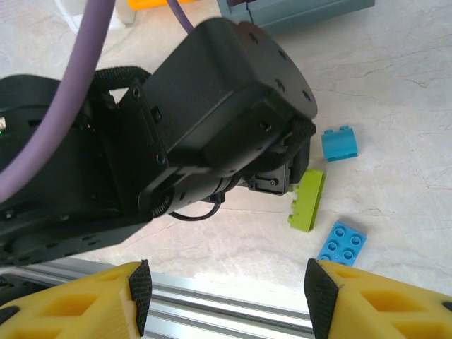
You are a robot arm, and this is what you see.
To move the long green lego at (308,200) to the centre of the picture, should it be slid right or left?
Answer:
Left
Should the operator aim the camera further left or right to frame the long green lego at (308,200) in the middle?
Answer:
Right
